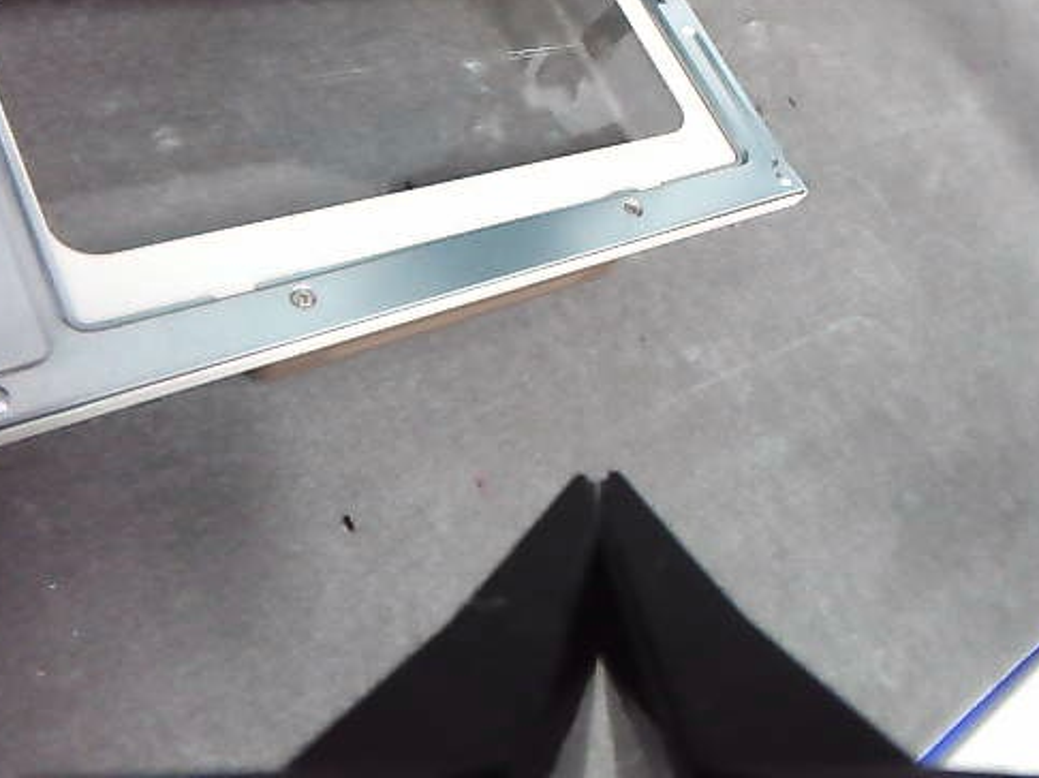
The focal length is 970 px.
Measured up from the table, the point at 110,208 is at 0.0 centimetres.
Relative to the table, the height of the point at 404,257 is 4.3 centimetres.
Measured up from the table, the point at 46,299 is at 4.2 centimetres.
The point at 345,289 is 4.3 centimetres above the table.
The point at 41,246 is 4.2 centimetres above the table.
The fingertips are 17.9 centimetres off the table.
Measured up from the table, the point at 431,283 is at 4.4 centimetres.
